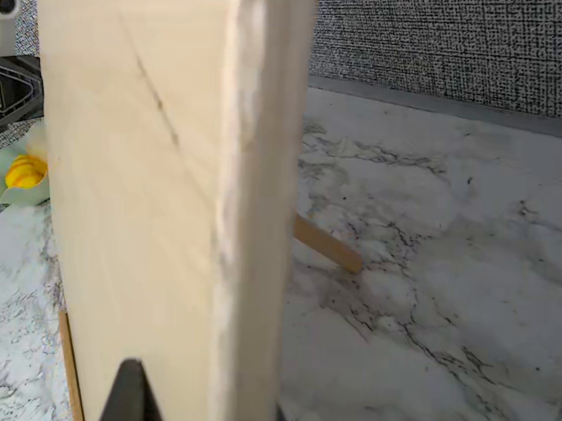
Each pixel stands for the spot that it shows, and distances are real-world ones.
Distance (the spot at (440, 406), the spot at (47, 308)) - 422 mm
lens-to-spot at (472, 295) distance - 341 mm
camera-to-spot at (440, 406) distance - 303 mm
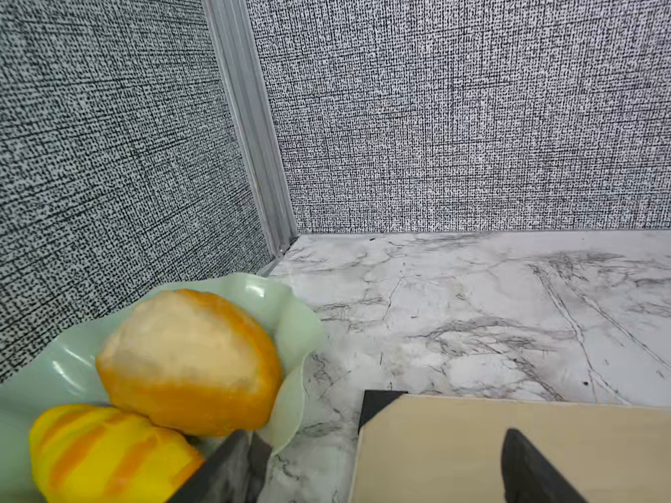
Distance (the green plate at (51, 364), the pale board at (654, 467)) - 414 mm
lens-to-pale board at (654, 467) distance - 175 mm
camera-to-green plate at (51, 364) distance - 274 mm
